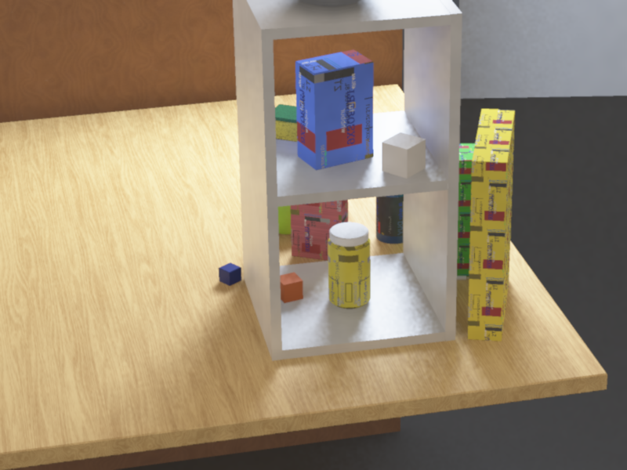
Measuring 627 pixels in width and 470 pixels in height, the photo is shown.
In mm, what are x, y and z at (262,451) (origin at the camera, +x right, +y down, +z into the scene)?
(-119, 512, 4129)

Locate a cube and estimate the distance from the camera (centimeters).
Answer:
(291, 287), 287.3 centimeters

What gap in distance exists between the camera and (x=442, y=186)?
2.670 metres

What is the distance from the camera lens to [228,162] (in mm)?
3441

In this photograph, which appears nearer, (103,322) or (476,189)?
(476,189)

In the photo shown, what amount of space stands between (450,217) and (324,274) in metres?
0.348

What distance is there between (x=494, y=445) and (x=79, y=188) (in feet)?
4.324

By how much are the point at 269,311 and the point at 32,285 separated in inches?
19.35

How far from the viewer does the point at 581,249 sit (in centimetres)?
504.7

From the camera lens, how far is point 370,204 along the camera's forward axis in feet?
10.677

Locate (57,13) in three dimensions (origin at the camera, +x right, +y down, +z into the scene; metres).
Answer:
(-0.523, -0.452, 3.571)

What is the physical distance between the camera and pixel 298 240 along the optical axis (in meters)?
3.052

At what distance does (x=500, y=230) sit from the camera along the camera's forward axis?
270.1 centimetres

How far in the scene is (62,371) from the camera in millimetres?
2727

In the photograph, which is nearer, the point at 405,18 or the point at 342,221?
the point at 405,18

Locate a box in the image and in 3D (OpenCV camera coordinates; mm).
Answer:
(335, 109), at (33, -193, 2680)

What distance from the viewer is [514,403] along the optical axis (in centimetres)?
430.0

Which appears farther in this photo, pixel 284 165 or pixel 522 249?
pixel 522 249

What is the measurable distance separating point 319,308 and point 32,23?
42.09 inches
